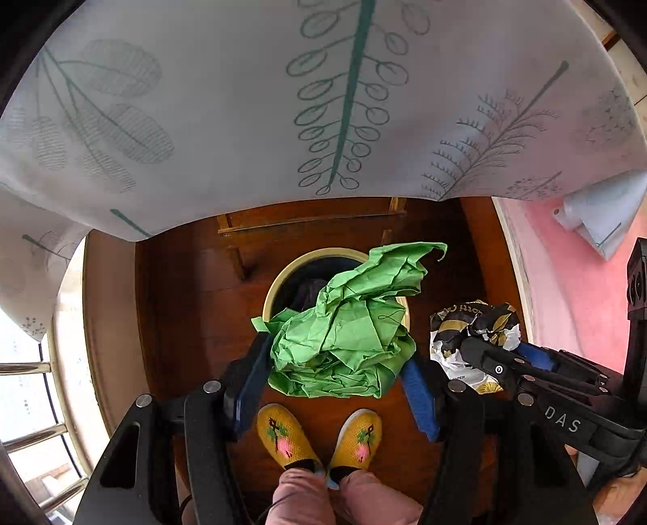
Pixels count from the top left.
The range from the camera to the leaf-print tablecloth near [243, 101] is 6.5 centimeters.
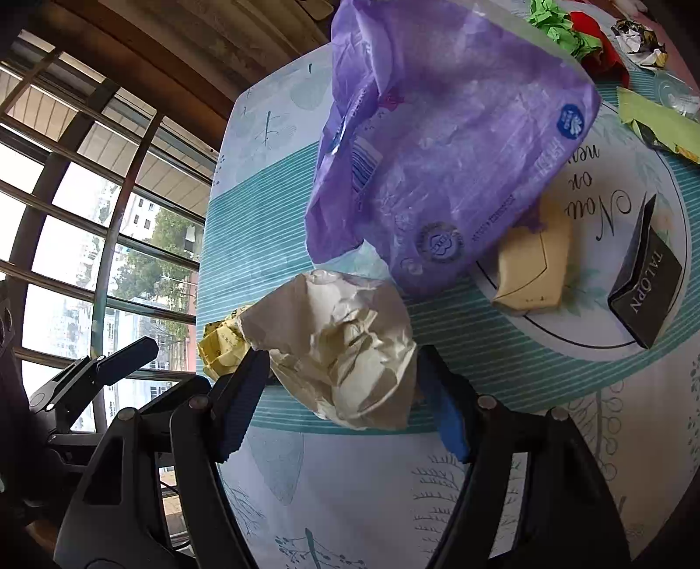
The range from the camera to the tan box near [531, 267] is 9.8 centimeters.
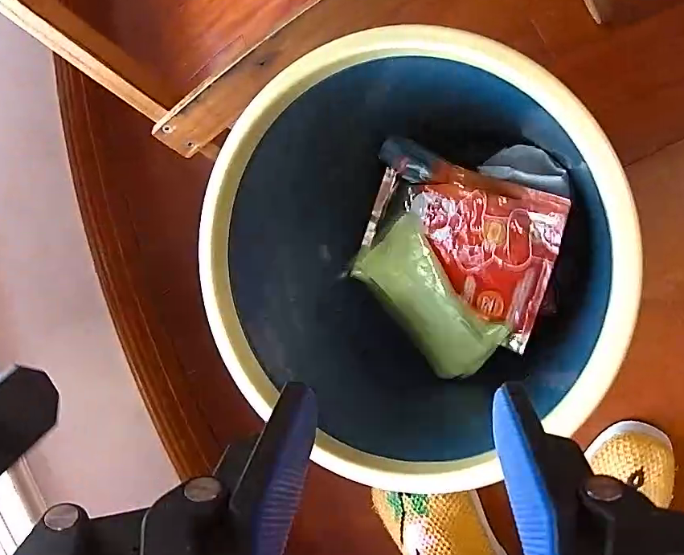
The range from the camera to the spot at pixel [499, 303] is 33.8 centimeters.
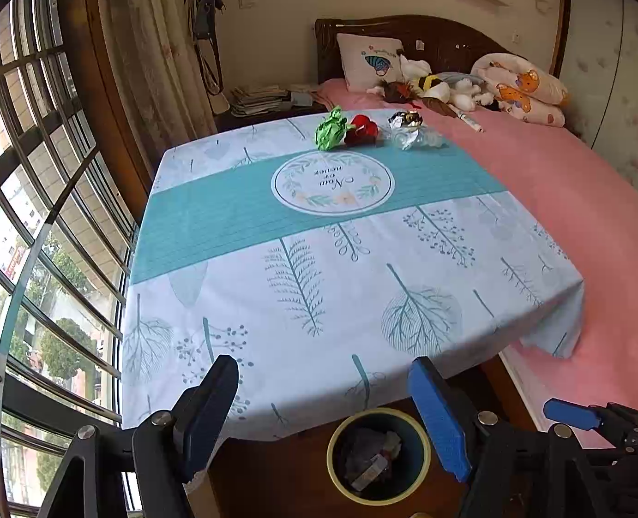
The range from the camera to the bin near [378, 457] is 59.2 centimeters.
